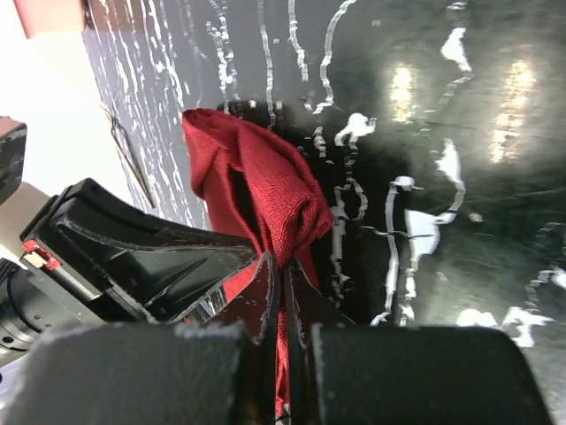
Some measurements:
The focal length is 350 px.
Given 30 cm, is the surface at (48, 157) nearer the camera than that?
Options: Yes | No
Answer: No
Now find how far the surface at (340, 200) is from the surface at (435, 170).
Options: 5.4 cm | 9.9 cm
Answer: 5.4 cm
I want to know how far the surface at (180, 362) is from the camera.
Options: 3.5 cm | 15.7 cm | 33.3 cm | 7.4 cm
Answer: 3.5 cm
